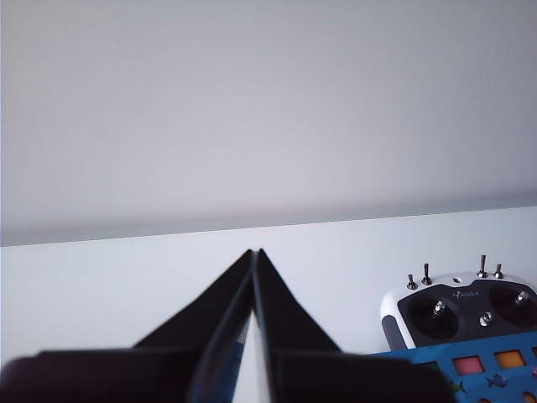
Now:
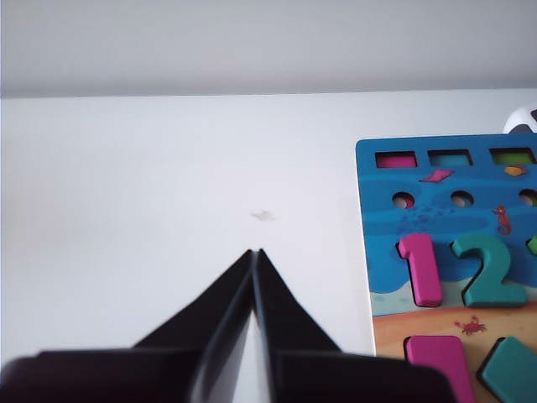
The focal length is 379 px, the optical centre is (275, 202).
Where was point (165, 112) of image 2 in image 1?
[80, 271]
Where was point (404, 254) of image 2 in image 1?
out of view
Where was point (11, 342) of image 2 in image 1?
out of view
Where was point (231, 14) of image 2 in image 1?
[141, 172]
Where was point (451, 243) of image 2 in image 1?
out of view
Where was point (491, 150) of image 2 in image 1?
hidden
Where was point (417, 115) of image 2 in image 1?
[314, 266]
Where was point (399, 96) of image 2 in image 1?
[299, 238]
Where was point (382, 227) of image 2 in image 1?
out of view
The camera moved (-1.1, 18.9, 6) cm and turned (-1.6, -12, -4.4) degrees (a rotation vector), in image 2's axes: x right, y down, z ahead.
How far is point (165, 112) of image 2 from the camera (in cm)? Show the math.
Match in image 1: (80, 271)
Lens distortion: small
Without the rotation = (80, 271) rotated by (1.6, 12, 4.4) degrees = (169, 244)
Shift in y = 244 - 112 = 132 px
Pixels from centre = 244 - 202 = 42 px
Depth = (focal length * move down - pixels from centre * move ahead) / shift = (379 * 18.9 - 42 * 6) / 132 = (7163.1 - 252) / 132 = 6911.1 / 132 = 52.4 cm
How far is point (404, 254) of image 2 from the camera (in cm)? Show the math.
Match in image 1: out of view, so can't triangulate
Depth ≈ 21.6 cm
